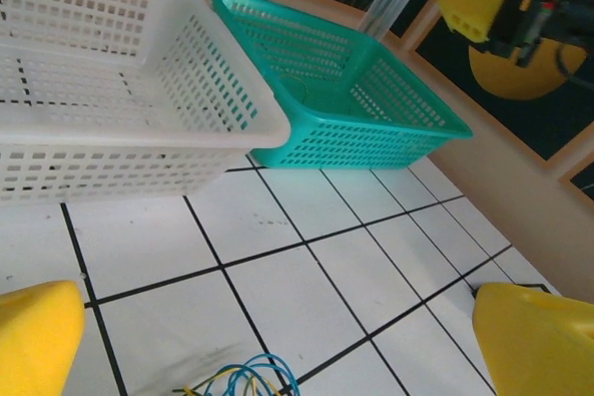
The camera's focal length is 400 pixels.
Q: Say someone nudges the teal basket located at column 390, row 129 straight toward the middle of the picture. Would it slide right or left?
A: left
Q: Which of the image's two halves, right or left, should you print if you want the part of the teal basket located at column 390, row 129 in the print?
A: right
